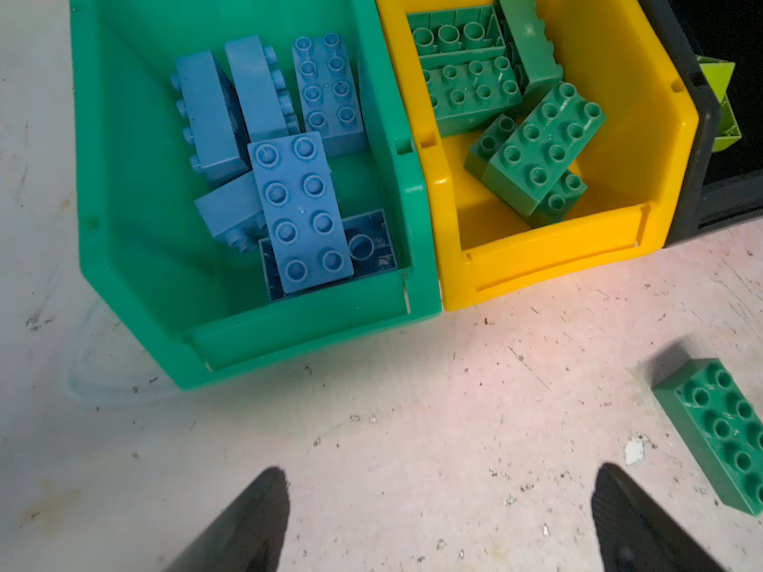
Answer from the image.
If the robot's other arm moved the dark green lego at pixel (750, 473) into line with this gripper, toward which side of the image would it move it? left
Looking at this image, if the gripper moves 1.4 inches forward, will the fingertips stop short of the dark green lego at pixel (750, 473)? Yes
